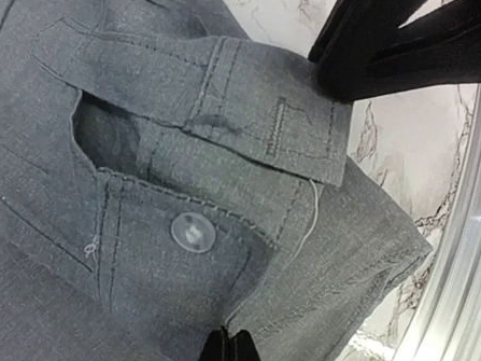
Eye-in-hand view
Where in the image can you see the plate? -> not in frame
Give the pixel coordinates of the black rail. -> no black rail visible
